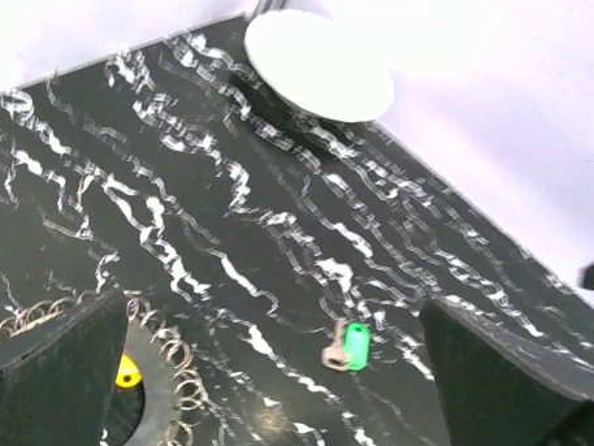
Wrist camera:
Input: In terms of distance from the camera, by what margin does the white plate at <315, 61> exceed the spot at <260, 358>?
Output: The white plate at <315, 61> is 27.9 cm farther back.
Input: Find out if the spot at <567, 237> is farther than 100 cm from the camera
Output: Nope
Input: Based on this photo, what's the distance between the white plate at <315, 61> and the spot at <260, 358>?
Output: It comes to 44.3 cm.
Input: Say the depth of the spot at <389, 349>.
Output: The spot at <389, 349> sits about 49.2 cm away.
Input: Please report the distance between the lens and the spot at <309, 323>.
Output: Estimated at 47.3 cm.
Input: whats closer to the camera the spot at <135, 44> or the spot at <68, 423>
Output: Going with the spot at <68, 423>.
